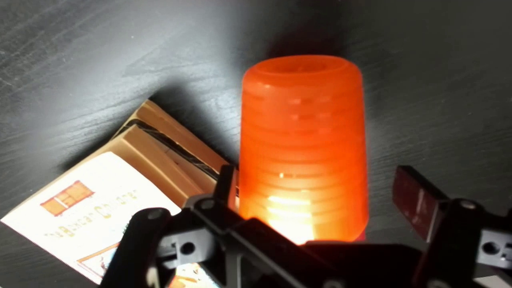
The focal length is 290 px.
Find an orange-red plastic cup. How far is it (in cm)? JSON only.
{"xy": [303, 183], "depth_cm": 13.2}
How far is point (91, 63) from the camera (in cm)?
17.8
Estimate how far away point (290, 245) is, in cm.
8.6
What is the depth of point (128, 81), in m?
0.184
